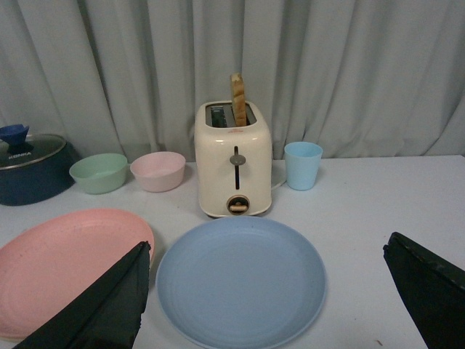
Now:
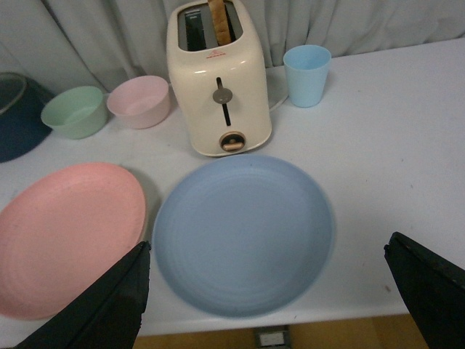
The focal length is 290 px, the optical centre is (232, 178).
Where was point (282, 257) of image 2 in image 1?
[278, 306]
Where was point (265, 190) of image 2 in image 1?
[264, 248]
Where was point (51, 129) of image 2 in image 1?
[73, 183]
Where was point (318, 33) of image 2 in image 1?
[312, 137]
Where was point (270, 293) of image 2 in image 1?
[266, 337]
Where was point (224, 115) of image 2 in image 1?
[235, 179]
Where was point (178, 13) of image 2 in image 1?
[206, 106]
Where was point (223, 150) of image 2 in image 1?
[229, 211]
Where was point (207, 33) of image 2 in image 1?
[227, 120]
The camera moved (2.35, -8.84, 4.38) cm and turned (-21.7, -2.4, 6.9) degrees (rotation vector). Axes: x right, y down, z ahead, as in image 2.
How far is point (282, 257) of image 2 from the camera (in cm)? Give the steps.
Same point in image 1: (278, 306)
Lens distortion: small
With the camera's turn undone = (278, 306) rotated by (21.7, 2.4, -6.9) degrees = (294, 183)
Parallax in y = 183 - 257 = -74 px
Pixels from centre = 183 - 178 = 5 px
Depth = (focal length * move down - pixels from centre * move ahead) / parallax = (290 * (-8.84) - 5 * 4.38) / (-74) = (-2563.6 - 21.9) / (-74) = -2585.5 / (-74) = 34.9 cm
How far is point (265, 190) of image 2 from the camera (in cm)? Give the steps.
Same point in image 1: (264, 248)
Lens distortion: small
With the camera's turn undone = (264, 248) rotated by (21.7, 2.4, -6.9) degrees = (277, 132)
Parallax in y = 132 - 190 = -58 px
Pixels from centre = 132 - 178 = -46 px
Depth = (focal length * move down - pixels from centre * move ahead) / parallax = (290 * (-8.84) - (-46) * 4.38) / (-58) = (-2563.6 - (-201.48)) / (-58) = -2362.12 / (-58) = 40.7 cm
